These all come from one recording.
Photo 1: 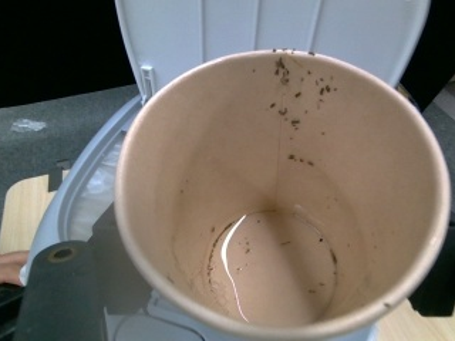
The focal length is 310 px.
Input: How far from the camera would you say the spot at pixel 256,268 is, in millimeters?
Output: 148 mm
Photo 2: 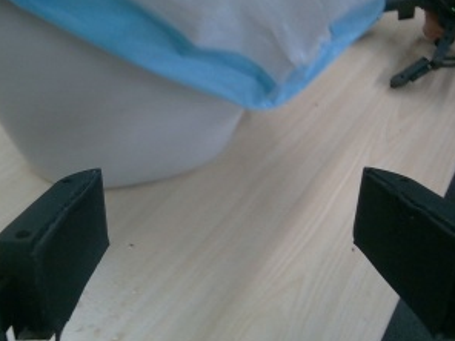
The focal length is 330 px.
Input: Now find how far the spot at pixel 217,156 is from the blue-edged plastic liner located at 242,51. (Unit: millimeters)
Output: 160 mm
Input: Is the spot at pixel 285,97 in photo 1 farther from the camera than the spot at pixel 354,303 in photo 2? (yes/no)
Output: no
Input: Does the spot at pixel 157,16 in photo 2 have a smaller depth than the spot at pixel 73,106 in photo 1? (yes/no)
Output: yes
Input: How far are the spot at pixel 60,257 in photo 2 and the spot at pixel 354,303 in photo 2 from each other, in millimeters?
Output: 252 mm
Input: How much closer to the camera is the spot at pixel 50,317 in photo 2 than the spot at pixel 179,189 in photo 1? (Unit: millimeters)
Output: 37 mm
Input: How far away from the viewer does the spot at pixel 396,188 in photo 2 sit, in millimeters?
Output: 86 mm
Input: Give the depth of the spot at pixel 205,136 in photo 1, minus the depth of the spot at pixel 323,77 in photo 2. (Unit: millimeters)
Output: -281 mm
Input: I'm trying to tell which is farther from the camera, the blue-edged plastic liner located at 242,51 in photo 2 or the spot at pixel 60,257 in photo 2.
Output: the blue-edged plastic liner located at 242,51 in photo 2
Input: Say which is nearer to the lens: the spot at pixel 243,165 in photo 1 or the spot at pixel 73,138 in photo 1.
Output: the spot at pixel 243,165 in photo 1
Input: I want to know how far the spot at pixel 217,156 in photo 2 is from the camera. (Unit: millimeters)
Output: 301 mm
